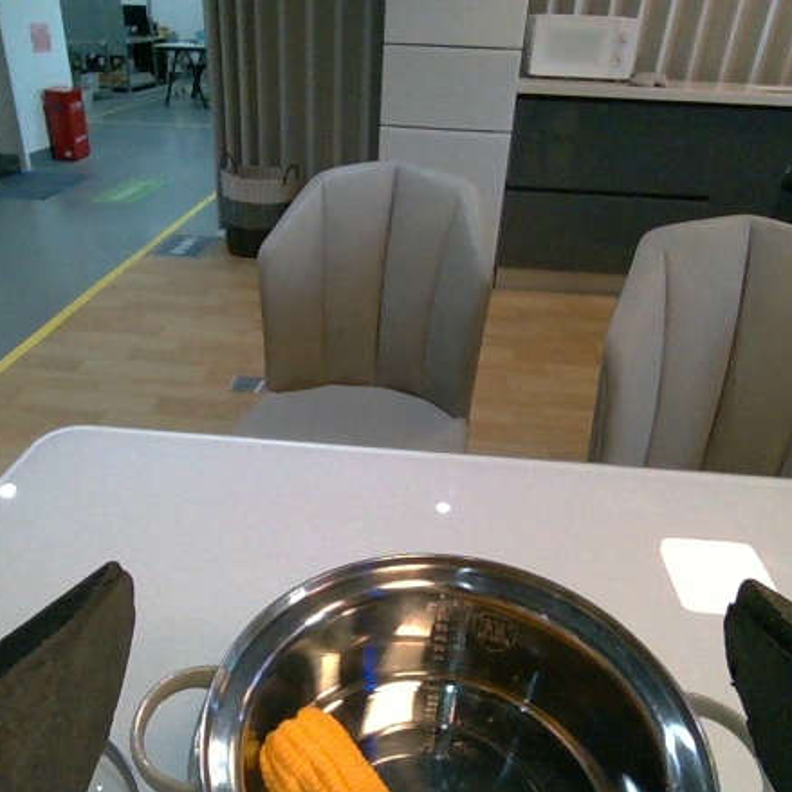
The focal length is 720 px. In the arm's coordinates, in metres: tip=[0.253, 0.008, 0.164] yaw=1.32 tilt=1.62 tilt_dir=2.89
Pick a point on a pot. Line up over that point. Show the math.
Pot: pixel (688, 749)
Spot straight below the gripper: below the picture
Offset right in the picture: about 0.153 m
Offset up in the picture: about 0.154 m
Picture right, in the arm's axes = (cos(yaw), sin(yaw)) = (cos(1.32), sin(1.32)) = (0.248, 0.969)
Picture up, in the arm's axes = (-sin(yaw), cos(yaw)) = (-0.969, 0.248)
Move = offset right * picture right + offset up * picture up = 0.153 * (0.248, 0.969) + 0.154 * (-0.969, 0.248) = (-0.111, 0.186) m
New position = tip + move = (0.253, 0.008) + (-0.111, 0.186) = (0.142, 0.194) m
Length of the move = sqrt((-0.111)^2 + 0.186^2) = 0.217 m
Already lined up (within 0.02 m)? 0.217 >= 0.02, so no
